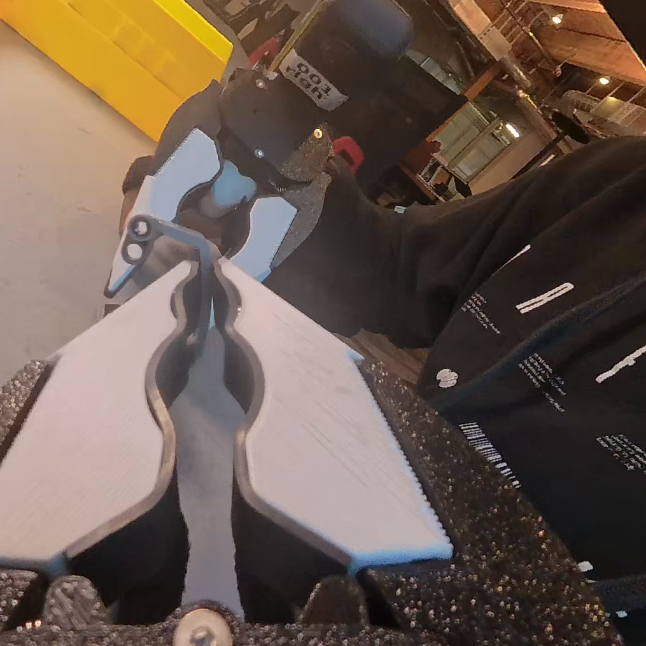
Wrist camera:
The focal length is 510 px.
**Question:** is the surface at [338, 195] further away than 0.6 meters from cam
Write 1 for yes and 0 for no.
**Answer:** 0

**Question:** The surface at [436, 169] and the surface at [417, 116]: which of them is farther from the lens? Answer in a sentence.
**Answer:** It would be the surface at [436, 169].

**Question:** Which is the more faraway one, the surface at [438, 180] or the surface at [20, 149]? Answer in a sentence.
**Answer:** The surface at [438, 180] is deeper.

**Question:** distance between the surface at [255, 49] and the surface at [436, 169]? Tell me briefly.
**Answer:** 2.00 meters or so.

